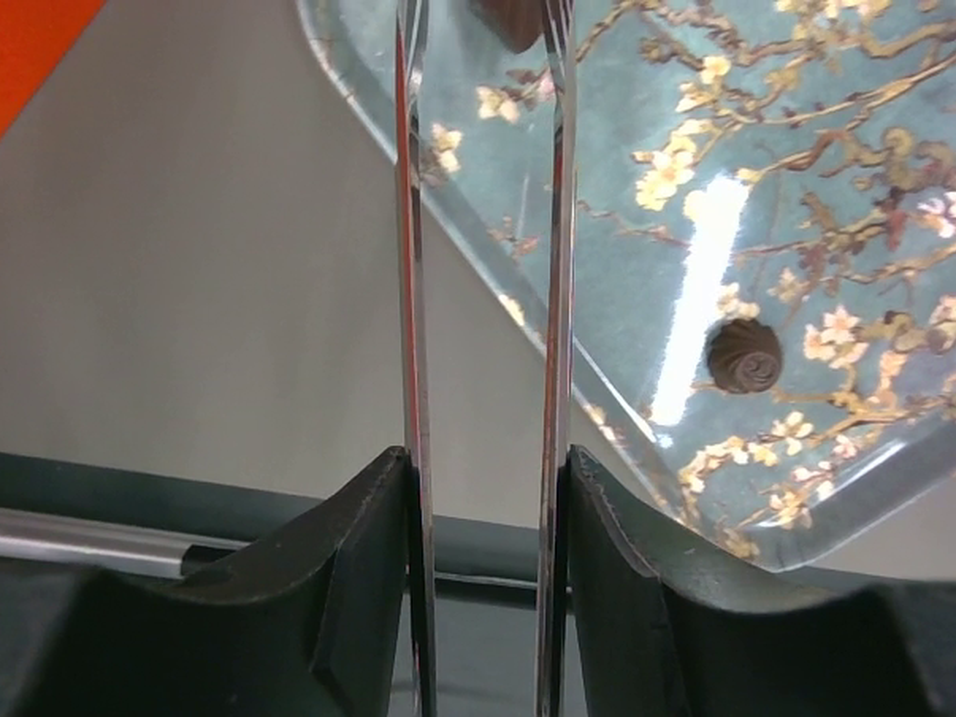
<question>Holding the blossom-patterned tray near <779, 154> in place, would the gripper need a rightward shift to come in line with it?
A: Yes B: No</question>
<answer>A: Yes</answer>
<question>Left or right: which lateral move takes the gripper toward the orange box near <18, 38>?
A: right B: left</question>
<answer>B: left</answer>
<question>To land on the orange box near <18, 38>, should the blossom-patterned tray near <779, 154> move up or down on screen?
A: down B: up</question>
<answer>B: up</answer>
